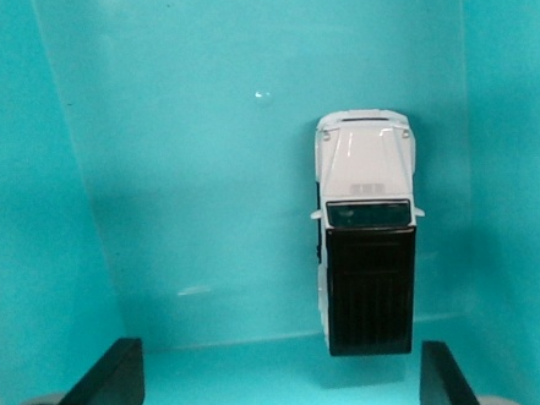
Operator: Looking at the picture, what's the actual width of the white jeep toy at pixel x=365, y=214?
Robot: roughly 4.6 cm
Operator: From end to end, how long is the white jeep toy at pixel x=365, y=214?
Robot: roughly 12.6 cm
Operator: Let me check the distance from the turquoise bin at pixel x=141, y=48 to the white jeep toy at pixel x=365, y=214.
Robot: roughly 14.5 cm
